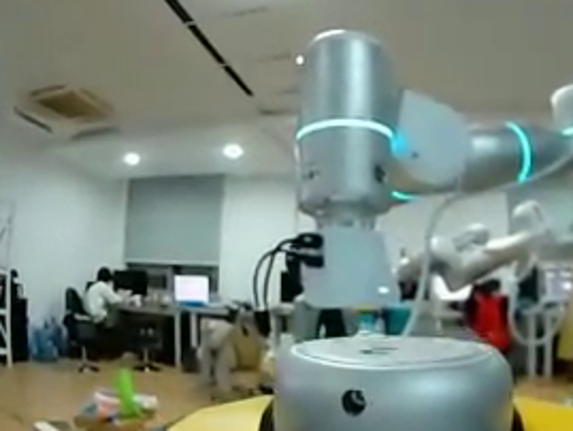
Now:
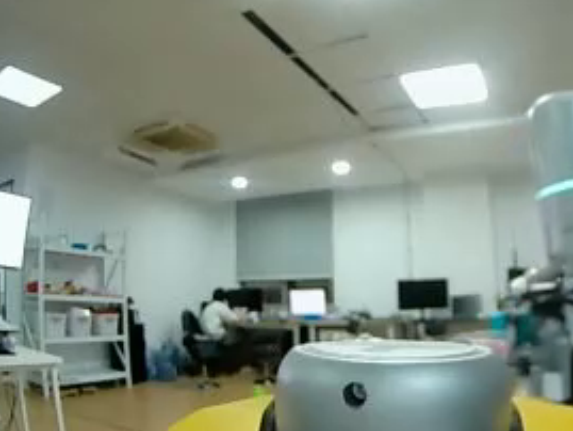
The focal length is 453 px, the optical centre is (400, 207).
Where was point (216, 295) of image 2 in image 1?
[101, 275]
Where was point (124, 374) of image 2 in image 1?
[5, 351]
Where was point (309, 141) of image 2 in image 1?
[203, 121]
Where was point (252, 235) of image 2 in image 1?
[142, 216]
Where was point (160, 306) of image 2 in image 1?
[45, 281]
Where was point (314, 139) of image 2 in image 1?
[208, 119]
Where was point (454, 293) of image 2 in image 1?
hidden
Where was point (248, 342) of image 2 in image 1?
[128, 326]
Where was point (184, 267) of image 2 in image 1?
[72, 243]
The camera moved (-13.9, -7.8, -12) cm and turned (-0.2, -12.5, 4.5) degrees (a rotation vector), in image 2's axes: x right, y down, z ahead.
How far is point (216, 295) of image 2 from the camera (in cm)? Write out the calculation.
In image 1: (101, 275)
Lens distortion: too large to triangulate
Estimated depth ≈ 542.5 cm
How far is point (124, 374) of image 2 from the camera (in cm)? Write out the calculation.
In image 1: (5, 351)
Lens distortion: too large to triangulate
Estimated depth ≈ 400.9 cm
